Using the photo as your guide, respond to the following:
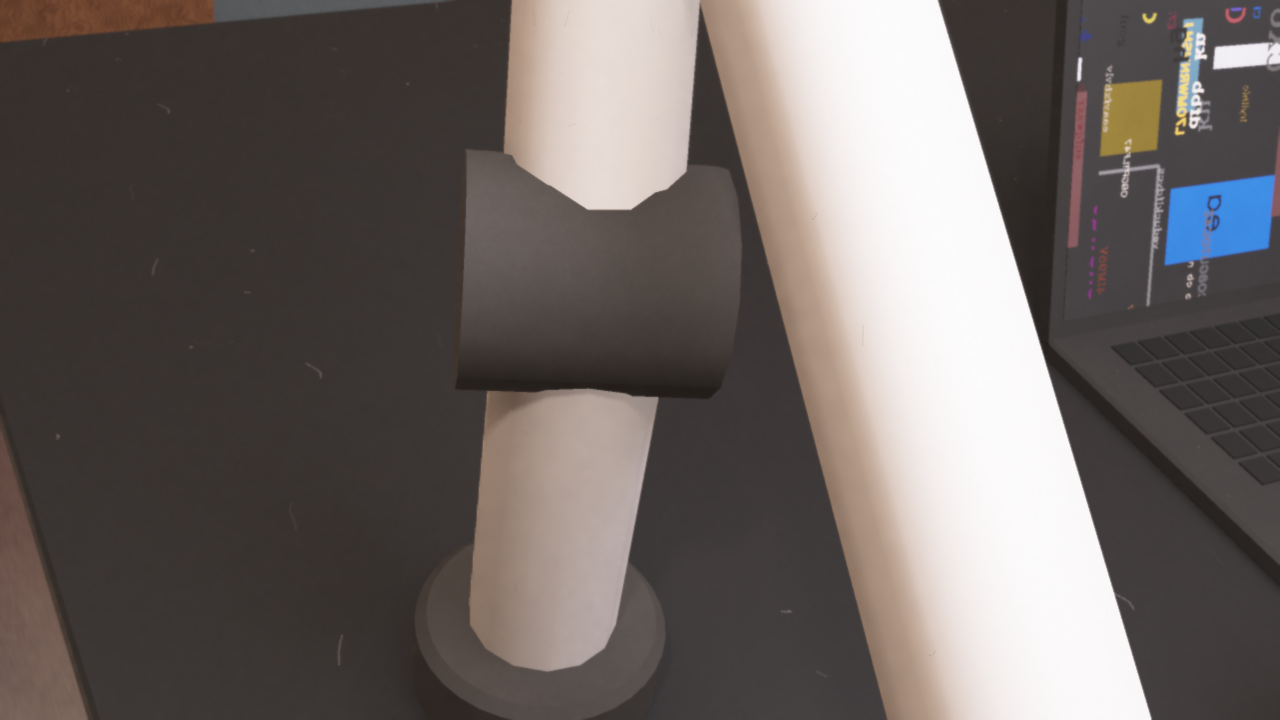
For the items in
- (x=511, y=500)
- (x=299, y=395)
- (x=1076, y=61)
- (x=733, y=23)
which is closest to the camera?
(x=733, y=23)

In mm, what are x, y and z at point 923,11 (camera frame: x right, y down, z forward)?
(63, -77, 293)

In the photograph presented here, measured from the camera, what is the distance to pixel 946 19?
42.53 inches

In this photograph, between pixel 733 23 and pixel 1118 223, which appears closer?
pixel 733 23

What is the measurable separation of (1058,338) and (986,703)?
48.1 centimetres

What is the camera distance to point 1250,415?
67.5 centimetres

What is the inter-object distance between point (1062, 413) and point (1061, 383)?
26 mm

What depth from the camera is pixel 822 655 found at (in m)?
0.527

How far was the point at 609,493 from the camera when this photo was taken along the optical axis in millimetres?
412

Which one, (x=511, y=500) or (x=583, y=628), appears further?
(x=583, y=628)

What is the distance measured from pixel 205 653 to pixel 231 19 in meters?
2.520

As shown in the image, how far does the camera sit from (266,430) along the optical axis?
0.585m

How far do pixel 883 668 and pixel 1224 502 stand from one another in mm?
403

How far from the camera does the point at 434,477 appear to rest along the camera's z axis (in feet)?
1.891

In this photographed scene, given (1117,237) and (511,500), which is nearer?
(511,500)

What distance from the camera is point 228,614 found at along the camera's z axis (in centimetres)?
50.2

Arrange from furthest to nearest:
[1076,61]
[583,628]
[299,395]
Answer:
[1076,61], [299,395], [583,628]

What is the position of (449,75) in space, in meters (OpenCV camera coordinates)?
(-0.127, -0.189, 0.880)

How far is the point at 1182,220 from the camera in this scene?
72.6 centimetres

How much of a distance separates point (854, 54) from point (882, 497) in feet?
0.311

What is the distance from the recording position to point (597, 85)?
353 millimetres

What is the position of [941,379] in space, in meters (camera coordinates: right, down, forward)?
(0.062, 0.004, 0.271)

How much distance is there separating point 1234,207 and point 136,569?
59.9cm
